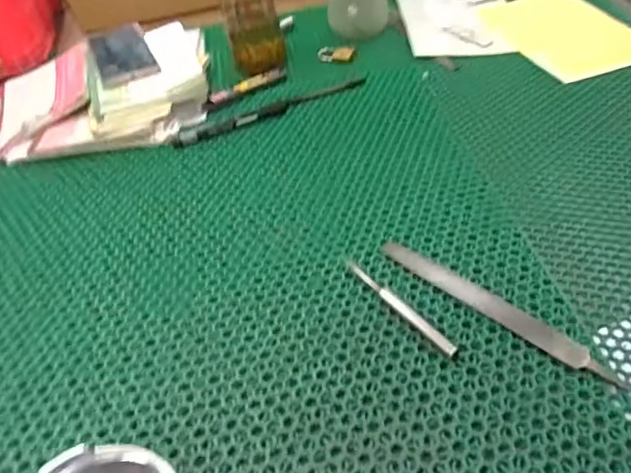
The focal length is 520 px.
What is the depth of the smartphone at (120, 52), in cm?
73.2
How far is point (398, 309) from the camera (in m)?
0.440
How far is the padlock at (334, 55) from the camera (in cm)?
77.3
